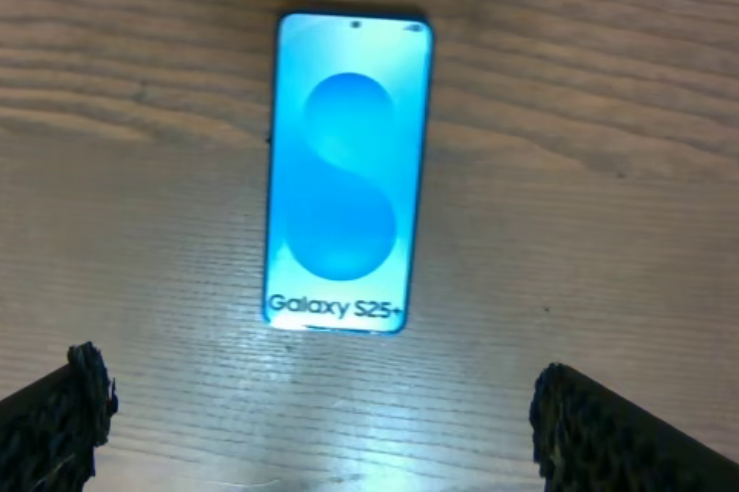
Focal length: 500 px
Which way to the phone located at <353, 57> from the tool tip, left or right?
right
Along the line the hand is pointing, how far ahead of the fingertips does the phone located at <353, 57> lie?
174 mm
